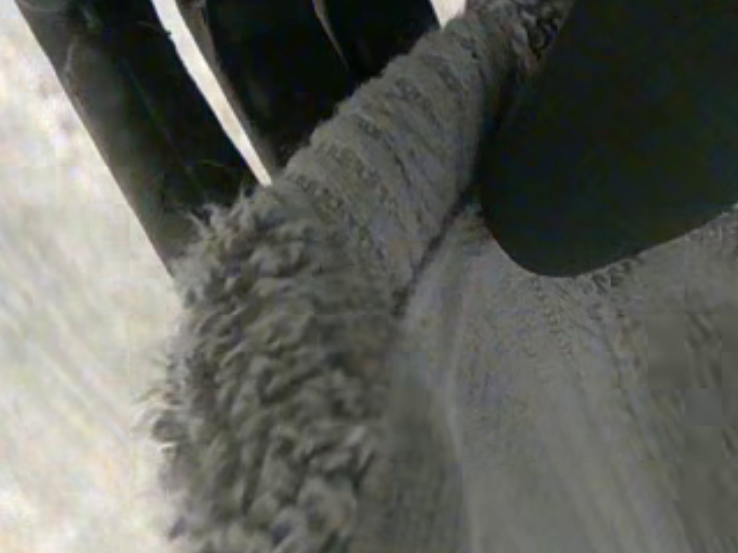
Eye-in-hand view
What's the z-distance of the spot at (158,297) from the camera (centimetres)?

68.6cm

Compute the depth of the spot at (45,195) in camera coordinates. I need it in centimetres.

66.5cm

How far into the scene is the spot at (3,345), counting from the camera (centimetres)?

63.6cm

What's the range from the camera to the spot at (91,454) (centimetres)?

64.7cm

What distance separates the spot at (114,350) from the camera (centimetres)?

66.6cm

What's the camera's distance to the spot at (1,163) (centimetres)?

65.6cm

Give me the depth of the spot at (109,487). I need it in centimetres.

64.8cm

